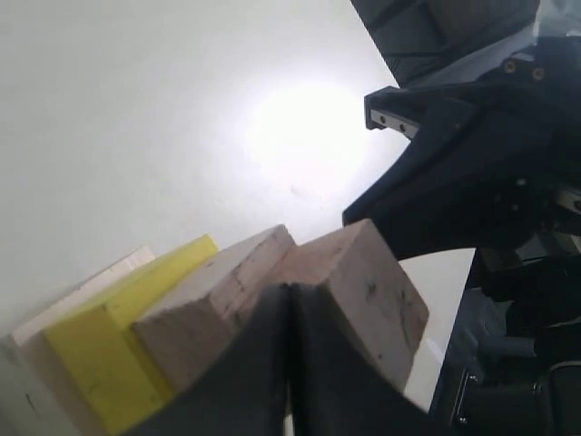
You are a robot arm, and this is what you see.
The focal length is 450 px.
Not the pixel distance, the real one: how far is the spot at x=529, y=158 from the spot at x=457, y=287, in m? Round it. Just the number.
=> 0.60
How far apart, point to point, are the spot at x=350, y=272 and the spot at x=555, y=345, in m? Round it. Just the number.
=> 1.51
What is the distance between the spot at x=175, y=26 and the spot at x=190, y=100, measured point to point, in m? Round it. Just the number.
=> 0.09
Okay, the spot at x=457, y=287 versus the spot at x=175, y=26: which one's closer to the camera?
=> spot at x=175, y=26
What is the distance between the camera and the spot at x=350, y=272, in m? Round it. Just the number.
=> 0.13
